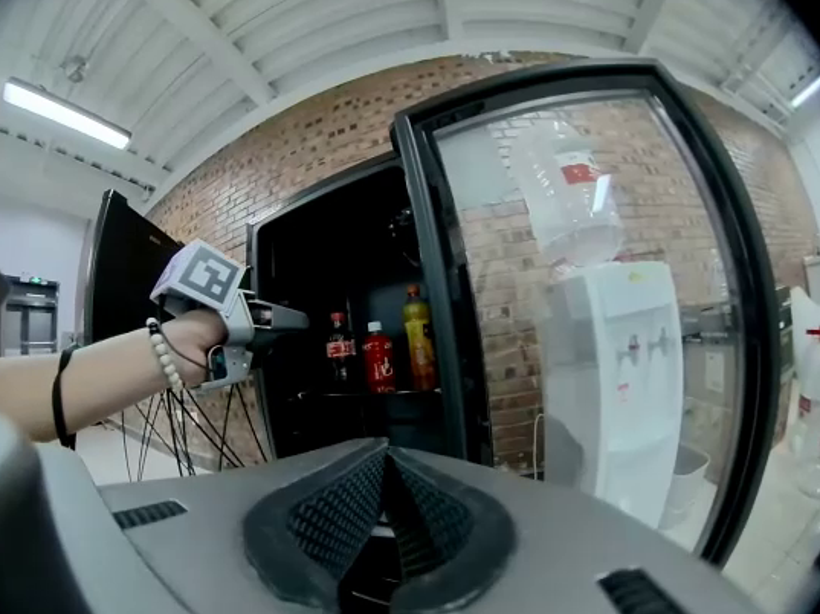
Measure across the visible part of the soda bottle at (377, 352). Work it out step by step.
Physical size ≈ 16.0 cm
Edges: (374, 321), (381, 391)
Size in pixels = √((381 − 374)² + (391 − 321)²) = 70 px
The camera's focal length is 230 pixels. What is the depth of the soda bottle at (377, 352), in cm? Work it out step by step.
Depth = focal length × physical size / size in pixels = 230 × 16.0 / 70 = 52.6 cm
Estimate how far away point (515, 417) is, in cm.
83.6
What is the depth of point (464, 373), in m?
0.212
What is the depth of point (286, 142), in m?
1.149
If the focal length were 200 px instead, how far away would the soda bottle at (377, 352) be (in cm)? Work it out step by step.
Depth = focal length × physical size / size in pixels = 200 × 16.0 / 70 = 45.7 cm
